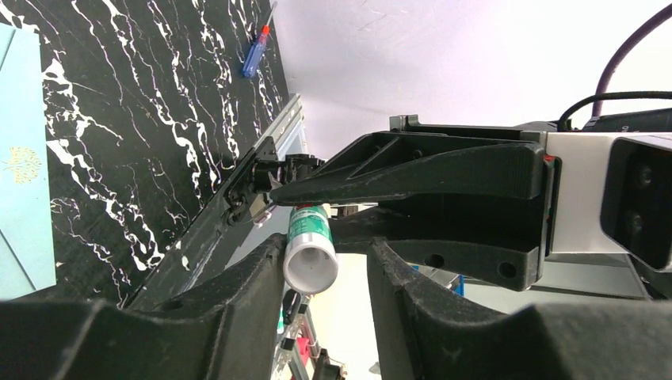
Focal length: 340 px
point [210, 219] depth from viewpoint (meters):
0.542
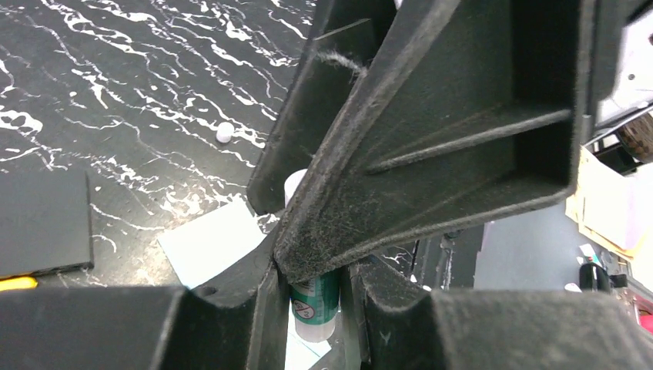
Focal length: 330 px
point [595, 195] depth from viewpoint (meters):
0.808
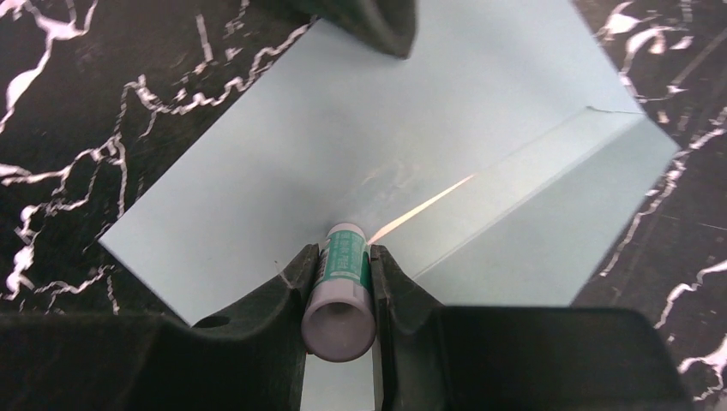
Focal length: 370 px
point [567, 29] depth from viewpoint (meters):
0.138
